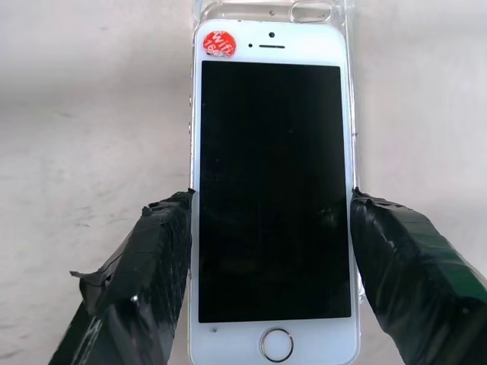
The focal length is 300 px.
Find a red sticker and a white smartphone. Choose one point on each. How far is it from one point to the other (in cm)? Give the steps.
Red sticker: at (218, 43), depth ≈ 10.6 cm
White smartphone: at (291, 103), depth ≈ 10.6 cm
Difference across the image ≈ 3.4 cm
Depth difference = 10.6 - 10.6 = 0.0 cm
Distance = √(difference across the image² + depth difference²) = √(3.4² + 0.0²) = 3.4 cm
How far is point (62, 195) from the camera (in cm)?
10.4
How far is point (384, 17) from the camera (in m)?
0.116
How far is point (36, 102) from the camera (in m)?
0.106
